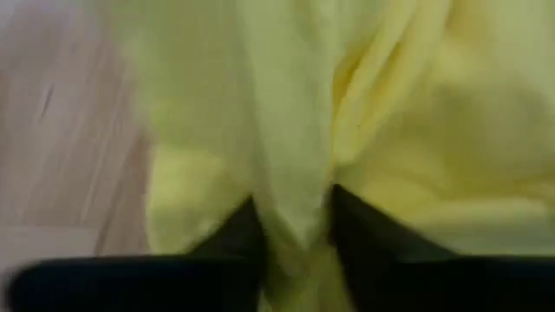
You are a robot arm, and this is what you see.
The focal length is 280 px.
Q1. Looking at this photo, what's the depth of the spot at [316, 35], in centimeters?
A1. The depth is 12.6 centimeters.

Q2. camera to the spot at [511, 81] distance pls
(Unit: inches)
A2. Looks like 4.9 inches.

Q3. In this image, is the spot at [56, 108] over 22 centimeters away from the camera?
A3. No.

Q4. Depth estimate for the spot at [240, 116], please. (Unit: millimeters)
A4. Around 122 millimeters.

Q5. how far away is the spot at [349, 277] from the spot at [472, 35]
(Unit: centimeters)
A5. My estimate is 13.1 centimeters.

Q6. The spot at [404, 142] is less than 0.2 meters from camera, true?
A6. Yes.

